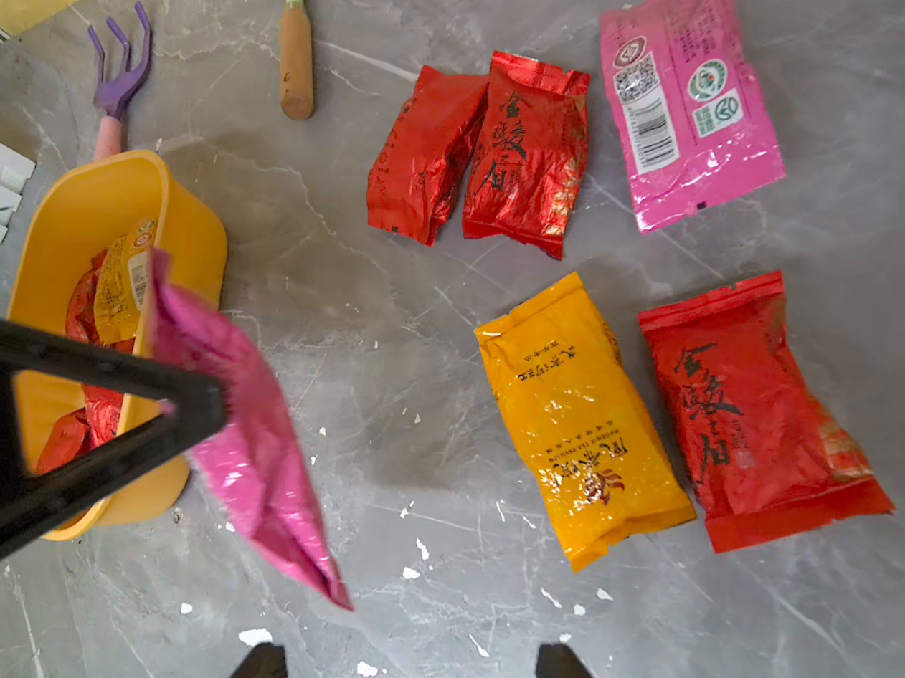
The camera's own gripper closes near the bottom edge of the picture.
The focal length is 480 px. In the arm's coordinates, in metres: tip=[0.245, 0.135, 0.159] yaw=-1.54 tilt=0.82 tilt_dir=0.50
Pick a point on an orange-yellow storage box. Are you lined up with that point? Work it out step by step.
Orange-yellow storage box: pixel (115, 200)
Going straight down, the gripper lands at: (546, 587)
Gap right in the image: about -0.305 m
Gap up in the image: about 0.258 m
Image right, in the arm's axes = (cos(yaw), sin(yaw)) = (cos(-1.54), sin(-1.54)) = (0.031, -1.000)
Image up, in the arm's axes = (-sin(yaw), cos(yaw)) = (1.000, 0.031)
Move = gap right * image right + gap up * image up = -0.305 * (0.031, -1.000) + 0.258 * (1.000, 0.031) = (0.249, 0.313) m
Goal = tip + move = (0.245, 0.135) + (0.249, 0.313) = (0.494, 0.448) m
Distance to move = sqrt(0.249^2 + 0.313^2) = 0.400 m
Lined up (within 0.02 m)? 0.400 >= 0.02, so no
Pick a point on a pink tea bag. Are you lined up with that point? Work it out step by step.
Pink tea bag: pixel (249, 446)
Going straight down, the gripper lands at: (546, 587)
Gap right in the image: about -0.075 m
Gap up in the image: about 0.050 m
Image right, in the arm's axes = (cos(yaw), sin(yaw)) = (cos(-1.54), sin(-1.54)) = (0.031, -1.000)
Image up, in the arm's axes = (-sin(yaw), cos(yaw)) = (1.000, 0.031)
Move = gap right * image right + gap up * image up = -0.075 * (0.031, -1.000) + 0.050 * (1.000, 0.031) = (0.048, 0.077) m
Goal = tip + move = (0.245, 0.135) + (0.048, 0.077) = (0.293, 0.212) m
Distance to move = sqrt(0.048^2 + 0.077^2) = 0.091 m
Lined up (within 0.02 m)? 0.091 >= 0.02, so no
